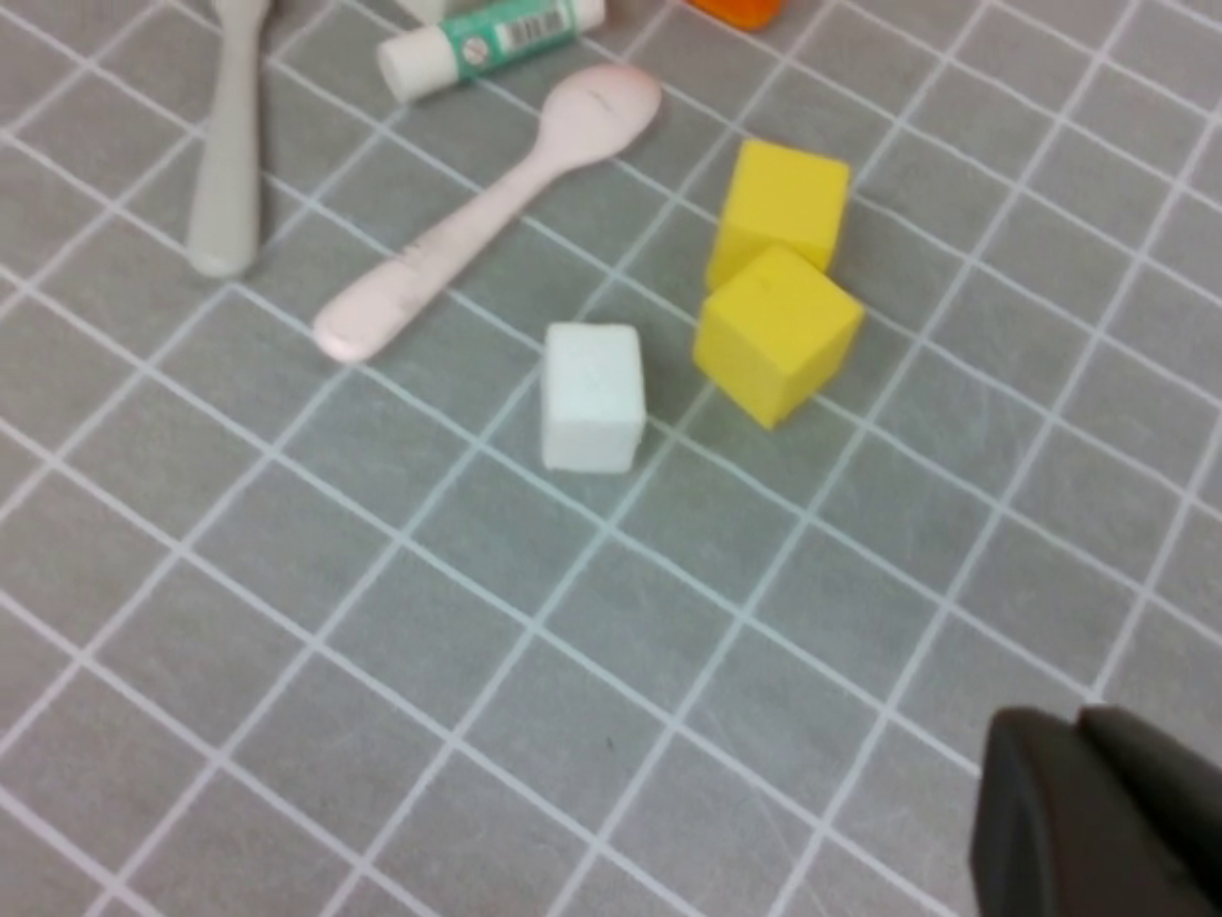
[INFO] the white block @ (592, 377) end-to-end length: 1.8 inches
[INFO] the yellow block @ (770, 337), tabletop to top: 1.5 inches
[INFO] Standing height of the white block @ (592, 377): 1.5 inches
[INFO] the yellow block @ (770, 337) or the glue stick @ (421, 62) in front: the yellow block
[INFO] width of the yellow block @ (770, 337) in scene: 1.9 inches
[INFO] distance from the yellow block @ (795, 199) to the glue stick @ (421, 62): 5.5 inches
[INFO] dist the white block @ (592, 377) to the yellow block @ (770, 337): 2.2 inches
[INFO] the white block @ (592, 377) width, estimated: 1.2 inches
